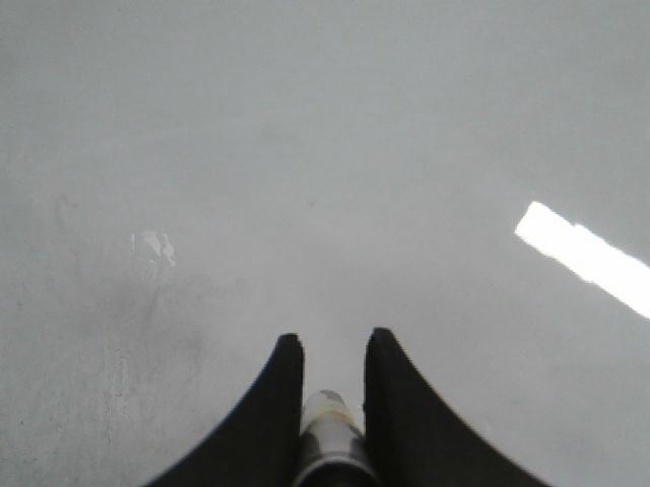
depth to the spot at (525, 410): 20.9 centimeters
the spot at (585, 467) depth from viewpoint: 19.6 centimeters
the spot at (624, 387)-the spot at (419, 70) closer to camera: The spot at (624, 387)
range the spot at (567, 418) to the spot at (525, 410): 1.6 centimeters
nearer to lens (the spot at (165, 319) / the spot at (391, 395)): The spot at (391, 395)
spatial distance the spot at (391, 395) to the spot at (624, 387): 16.5 centimeters
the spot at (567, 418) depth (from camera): 20.4 centimeters
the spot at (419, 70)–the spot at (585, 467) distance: 20.8 centimeters
